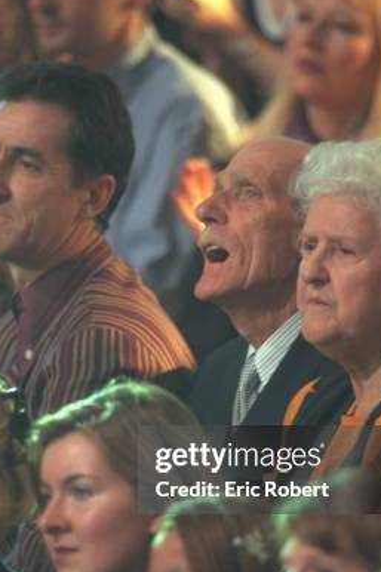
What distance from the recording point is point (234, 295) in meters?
11.8

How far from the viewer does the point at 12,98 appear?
39.7 feet

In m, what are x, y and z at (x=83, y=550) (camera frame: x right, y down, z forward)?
(-0.19, 0.48, 11.68)

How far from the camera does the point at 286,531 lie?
1139 cm

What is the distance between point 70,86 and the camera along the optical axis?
12.1m

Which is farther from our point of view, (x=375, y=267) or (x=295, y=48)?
(x=295, y=48)

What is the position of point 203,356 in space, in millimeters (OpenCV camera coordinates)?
(25, 130, 11992)

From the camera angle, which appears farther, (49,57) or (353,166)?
(49,57)

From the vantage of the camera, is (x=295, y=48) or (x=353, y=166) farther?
(x=295, y=48)

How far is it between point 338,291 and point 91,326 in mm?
861

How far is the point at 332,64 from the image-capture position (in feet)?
43.5

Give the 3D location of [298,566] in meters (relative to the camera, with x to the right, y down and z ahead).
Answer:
(0.19, 0.49, 11.34)

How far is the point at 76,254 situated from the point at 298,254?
2.15 feet

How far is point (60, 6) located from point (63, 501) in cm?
212

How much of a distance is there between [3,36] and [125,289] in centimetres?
180

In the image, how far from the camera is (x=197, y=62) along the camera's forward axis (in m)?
14.1

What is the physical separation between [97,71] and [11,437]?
88cm

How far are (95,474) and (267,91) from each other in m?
2.47

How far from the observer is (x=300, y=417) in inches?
452

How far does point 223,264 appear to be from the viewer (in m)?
11.8

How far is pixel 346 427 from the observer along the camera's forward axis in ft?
37.1
